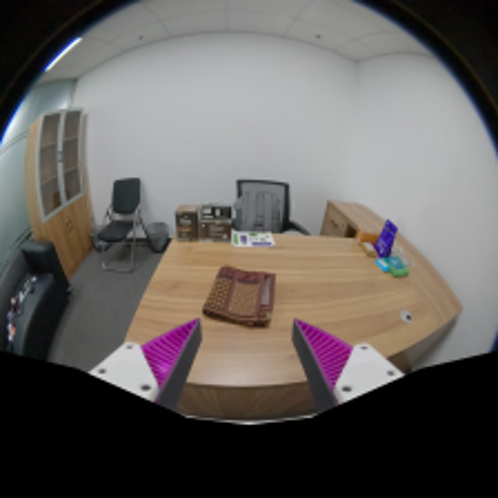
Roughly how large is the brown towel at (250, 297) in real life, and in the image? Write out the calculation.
Real span ≈ 17.6 cm
Edge pixels: (212, 291), (272, 301)
Span in pixels = √((272 − 212)² + (301 − 291)²) = 61 px
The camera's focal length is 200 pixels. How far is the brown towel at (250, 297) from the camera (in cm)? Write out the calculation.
Depth = focal length × real span / span in pixels = 200 × 17.6 / 61 = 57.7 cm
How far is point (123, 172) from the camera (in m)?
1.663
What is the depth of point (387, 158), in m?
1.282
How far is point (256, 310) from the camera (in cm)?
51.8
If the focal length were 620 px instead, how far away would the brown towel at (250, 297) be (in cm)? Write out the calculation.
Depth = focal length × real span / span in pixels = 620 × 17.6 / 61 = 178.9 cm
